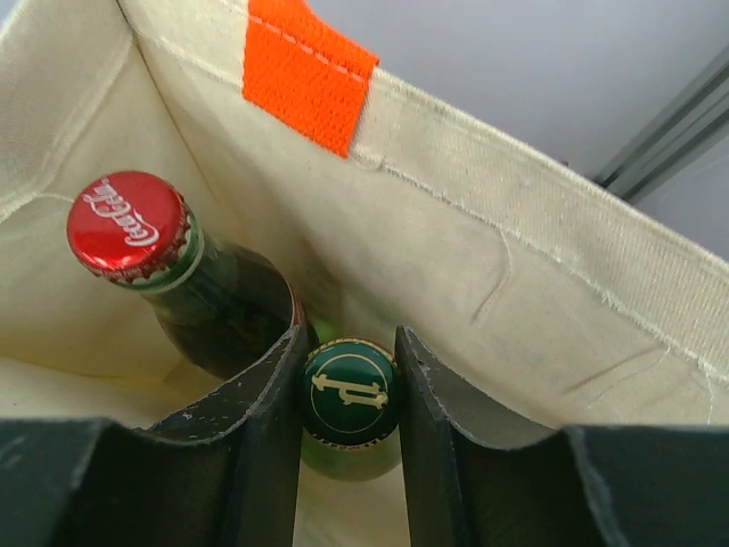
Of the two, the point at 16,294 and the point at 342,114, the one nearest the camera is the point at 342,114.
The distance of the point at 16,294 from the point at 29,163 is about 5 centimeters.
Relative to the camera, the point at 687,71 sits at a depth of 29 centimeters.
